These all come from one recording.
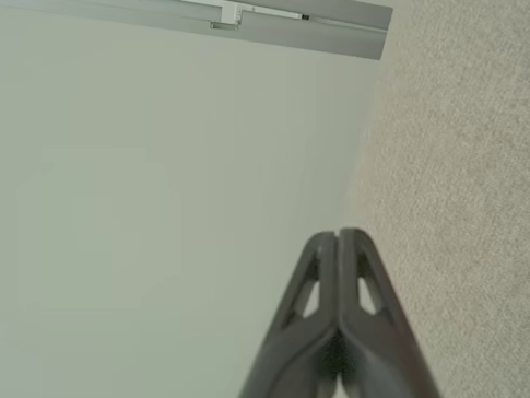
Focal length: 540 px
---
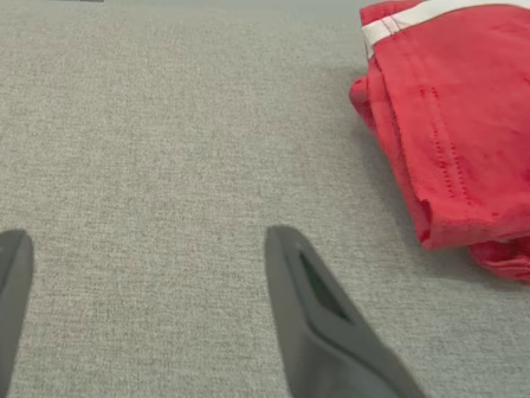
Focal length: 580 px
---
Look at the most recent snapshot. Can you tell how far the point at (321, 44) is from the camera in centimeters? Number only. 42.2
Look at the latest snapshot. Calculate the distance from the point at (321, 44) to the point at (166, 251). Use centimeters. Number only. 24.2
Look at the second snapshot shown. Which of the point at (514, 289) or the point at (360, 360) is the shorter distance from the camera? point at (360, 360)
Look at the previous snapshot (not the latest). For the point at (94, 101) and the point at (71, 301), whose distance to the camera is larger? point at (71, 301)
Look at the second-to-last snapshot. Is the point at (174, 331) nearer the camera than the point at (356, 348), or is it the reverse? point at (356, 348)
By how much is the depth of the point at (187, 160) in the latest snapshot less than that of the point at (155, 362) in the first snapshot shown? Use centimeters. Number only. 75.8
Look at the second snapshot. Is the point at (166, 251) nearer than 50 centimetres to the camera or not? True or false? true
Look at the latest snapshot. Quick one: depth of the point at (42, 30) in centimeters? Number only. 37.3
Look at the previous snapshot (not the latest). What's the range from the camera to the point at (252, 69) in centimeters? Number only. 75.6
